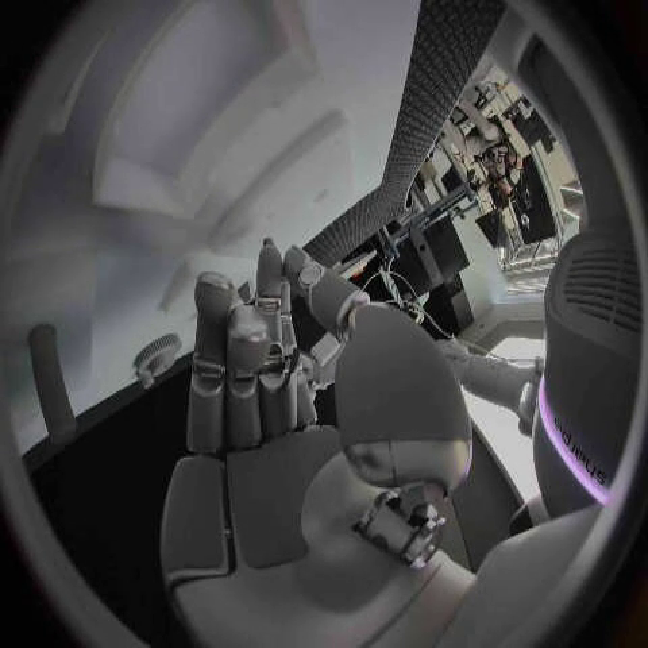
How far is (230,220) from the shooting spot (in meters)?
0.101

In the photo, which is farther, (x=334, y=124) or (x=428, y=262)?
(x=428, y=262)

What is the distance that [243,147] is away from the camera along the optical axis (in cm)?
6.3

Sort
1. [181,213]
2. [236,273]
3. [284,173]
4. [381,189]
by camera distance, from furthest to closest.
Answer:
[381,189]
[236,273]
[284,173]
[181,213]

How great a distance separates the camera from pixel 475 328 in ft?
8.635

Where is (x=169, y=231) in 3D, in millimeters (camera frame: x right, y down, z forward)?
(-77, -38, 71)

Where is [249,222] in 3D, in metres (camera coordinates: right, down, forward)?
(-0.049, -0.057, 0.115)

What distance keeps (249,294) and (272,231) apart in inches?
2.81

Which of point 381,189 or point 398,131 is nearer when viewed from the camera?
point 398,131

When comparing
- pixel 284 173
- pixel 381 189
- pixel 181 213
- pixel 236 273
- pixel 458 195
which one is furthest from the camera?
pixel 458 195

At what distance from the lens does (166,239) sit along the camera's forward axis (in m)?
0.074

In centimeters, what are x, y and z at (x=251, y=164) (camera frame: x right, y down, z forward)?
(-3.4, -6.4, 7.5)

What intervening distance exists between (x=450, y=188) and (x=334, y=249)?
1.210m

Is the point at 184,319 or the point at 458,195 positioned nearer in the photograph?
the point at 184,319

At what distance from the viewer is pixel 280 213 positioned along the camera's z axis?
133mm

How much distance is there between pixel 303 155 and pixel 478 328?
152.57 inches

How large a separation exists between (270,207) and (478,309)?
3940mm

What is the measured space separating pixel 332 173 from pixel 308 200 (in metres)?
0.028

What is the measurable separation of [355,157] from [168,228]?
139 mm

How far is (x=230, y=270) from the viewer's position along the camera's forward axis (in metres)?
0.152

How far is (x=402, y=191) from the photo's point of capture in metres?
0.306

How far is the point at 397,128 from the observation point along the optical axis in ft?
0.399

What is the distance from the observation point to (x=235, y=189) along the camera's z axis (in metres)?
0.083
